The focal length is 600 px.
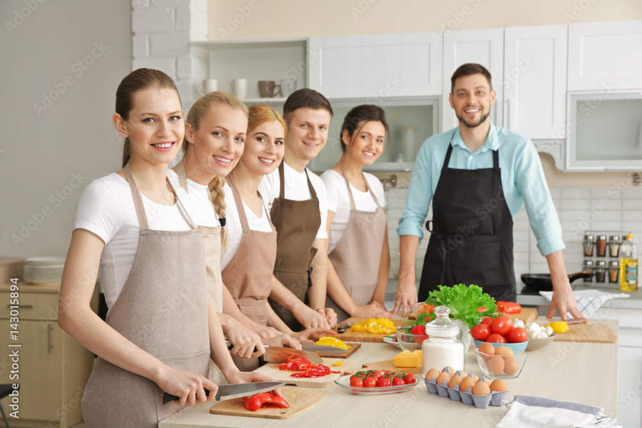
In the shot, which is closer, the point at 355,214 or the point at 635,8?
the point at 355,214

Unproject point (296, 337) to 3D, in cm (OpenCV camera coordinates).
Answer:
(-8, 41, 202)

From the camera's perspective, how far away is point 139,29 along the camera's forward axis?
384 centimetres

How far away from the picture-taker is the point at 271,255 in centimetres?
208

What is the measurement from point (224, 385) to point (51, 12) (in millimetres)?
3756

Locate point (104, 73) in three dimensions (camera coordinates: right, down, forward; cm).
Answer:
(-147, -96, 409)

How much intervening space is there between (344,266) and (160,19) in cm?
216

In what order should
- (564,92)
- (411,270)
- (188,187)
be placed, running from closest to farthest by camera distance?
(188,187), (411,270), (564,92)

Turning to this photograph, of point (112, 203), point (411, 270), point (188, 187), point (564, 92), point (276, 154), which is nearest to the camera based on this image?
point (112, 203)

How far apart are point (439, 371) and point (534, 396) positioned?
226mm

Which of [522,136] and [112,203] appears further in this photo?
[522,136]

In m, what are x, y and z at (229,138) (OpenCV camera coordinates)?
(-0.28, -0.23, 1.85)

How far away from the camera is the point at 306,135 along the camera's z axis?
2.47 meters

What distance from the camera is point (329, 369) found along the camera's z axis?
1544 millimetres

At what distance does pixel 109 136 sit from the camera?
13.4ft

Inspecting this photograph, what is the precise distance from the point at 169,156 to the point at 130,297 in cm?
34

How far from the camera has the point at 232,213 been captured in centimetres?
201

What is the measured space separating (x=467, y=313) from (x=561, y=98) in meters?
2.03

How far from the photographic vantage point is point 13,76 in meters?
4.27

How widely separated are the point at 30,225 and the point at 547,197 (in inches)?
137

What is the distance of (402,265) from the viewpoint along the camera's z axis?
2602 millimetres

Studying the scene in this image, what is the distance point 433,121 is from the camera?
354cm

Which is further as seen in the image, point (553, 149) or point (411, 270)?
point (553, 149)
